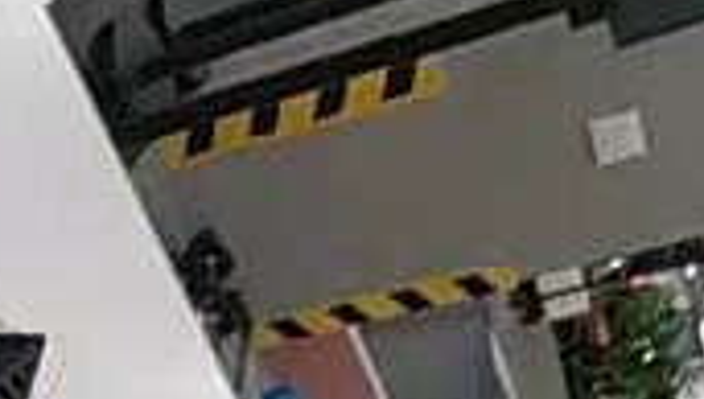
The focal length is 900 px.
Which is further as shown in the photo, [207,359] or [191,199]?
[191,199]

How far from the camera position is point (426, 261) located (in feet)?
8.141

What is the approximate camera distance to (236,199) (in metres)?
2.471

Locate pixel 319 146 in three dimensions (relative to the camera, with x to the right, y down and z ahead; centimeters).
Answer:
(-8.7, -14.6, 237.2)

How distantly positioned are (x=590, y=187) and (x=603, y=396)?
869.4 centimetres

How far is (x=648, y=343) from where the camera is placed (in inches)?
415.19

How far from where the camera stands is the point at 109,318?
0.650m

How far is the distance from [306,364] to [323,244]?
2.579 ft

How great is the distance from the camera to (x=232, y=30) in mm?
2271

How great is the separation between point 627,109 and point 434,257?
65.0 cm

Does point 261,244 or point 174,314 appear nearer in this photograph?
point 174,314

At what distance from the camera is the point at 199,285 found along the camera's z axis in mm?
2390

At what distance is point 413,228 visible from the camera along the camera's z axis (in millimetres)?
2438

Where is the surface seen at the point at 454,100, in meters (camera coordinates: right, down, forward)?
(0.262, -0.256, 2.272)

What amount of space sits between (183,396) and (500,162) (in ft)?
5.569

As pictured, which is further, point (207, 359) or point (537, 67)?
point (537, 67)

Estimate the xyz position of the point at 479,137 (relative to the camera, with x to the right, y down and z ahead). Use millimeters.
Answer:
(329, -163, 2306)

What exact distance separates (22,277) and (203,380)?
0.250 metres

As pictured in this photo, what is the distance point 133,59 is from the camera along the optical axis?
91.18 inches

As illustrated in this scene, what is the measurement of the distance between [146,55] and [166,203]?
40.0 cm

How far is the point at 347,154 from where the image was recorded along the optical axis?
2.371 metres
